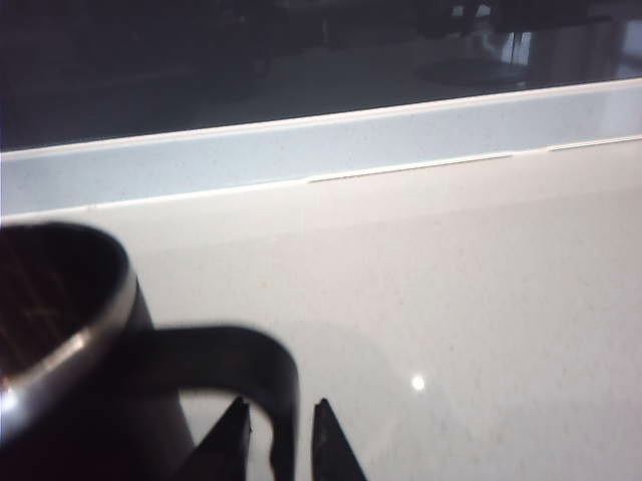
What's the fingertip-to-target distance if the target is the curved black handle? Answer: approximately 1.7 cm
